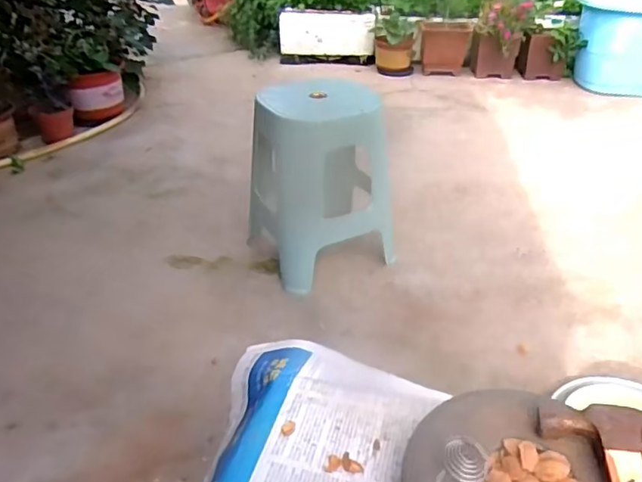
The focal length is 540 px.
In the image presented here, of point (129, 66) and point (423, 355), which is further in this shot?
point (129, 66)

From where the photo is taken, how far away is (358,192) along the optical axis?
140.8 centimetres

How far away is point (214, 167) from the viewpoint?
1.910 metres

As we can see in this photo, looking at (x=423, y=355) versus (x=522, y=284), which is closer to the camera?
(x=423, y=355)

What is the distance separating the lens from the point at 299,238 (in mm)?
1412

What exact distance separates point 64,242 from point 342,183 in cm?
83.9

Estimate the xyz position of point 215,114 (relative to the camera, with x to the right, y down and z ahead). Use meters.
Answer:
(-0.473, -0.567, 2.425)

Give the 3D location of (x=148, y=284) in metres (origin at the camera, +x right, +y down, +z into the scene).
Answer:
(-0.463, 0.118, 1.467)

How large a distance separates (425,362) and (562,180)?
1.429 meters

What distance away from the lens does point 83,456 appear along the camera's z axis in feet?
3.518

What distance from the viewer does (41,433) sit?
1118mm

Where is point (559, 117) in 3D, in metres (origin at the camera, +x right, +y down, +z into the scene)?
(1.068, -0.551, 2.363)

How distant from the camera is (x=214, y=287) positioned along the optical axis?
1.447m

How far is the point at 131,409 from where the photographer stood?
3.848 ft

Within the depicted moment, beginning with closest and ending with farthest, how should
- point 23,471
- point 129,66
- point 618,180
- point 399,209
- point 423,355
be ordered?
point 23,471, point 423,355, point 399,209, point 618,180, point 129,66

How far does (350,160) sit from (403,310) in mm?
409

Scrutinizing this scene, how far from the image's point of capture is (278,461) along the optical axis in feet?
1.745

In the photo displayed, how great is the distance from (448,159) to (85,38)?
1.487 metres

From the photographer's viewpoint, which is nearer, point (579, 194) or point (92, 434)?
point (92, 434)

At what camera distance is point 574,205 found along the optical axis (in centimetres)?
227.1

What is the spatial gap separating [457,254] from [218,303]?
68.8 cm

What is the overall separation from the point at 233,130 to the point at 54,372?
48.90 inches

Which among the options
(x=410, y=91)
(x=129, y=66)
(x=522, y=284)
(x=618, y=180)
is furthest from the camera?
(x=410, y=91)
